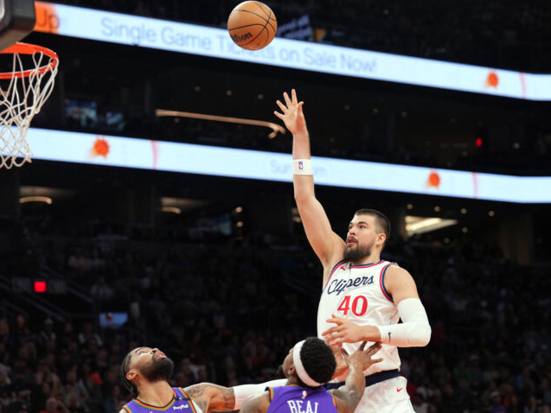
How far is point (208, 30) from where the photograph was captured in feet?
79.0

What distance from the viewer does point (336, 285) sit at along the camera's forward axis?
18.4ft

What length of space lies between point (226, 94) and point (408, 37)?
6138 millimetres

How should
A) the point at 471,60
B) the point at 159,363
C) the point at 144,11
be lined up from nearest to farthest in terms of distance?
the point at 159,363, the point at 144,11, the point at 471,60

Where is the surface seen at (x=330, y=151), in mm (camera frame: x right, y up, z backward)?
(1587, 1575, -26044)

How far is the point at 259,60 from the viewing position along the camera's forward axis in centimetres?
2449

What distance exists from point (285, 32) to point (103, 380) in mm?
15130

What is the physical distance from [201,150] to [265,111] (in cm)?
658

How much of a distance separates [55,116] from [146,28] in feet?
11.4

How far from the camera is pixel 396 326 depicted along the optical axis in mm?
4991

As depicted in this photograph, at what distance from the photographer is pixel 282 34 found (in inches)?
1034

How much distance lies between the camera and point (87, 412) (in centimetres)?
1271

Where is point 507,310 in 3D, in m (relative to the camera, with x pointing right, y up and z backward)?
(5.96, -2.68, -23.35)

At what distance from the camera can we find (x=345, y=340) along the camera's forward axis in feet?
16.0

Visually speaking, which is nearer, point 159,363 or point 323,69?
point 159,363

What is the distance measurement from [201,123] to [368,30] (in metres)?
6.19

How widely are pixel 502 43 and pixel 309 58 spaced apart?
8.18m

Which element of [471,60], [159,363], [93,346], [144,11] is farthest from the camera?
[471,60]

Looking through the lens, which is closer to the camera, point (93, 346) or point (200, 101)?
point (93, 346)

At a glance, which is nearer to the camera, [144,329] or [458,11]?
[144,329]

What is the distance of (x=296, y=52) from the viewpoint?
25171 mm

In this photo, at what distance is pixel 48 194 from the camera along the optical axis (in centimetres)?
2767

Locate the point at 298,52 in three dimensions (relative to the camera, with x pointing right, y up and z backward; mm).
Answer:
(648, 4286, -25218)
